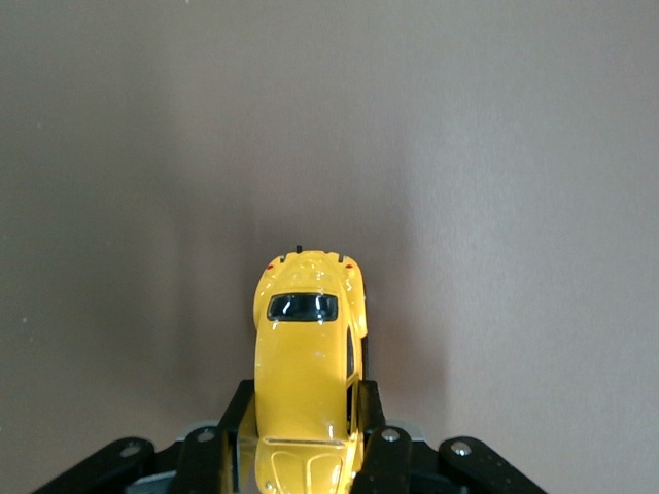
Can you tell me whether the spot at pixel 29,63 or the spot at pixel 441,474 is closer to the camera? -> The spot at pixel 441,474
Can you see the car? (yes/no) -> Yes
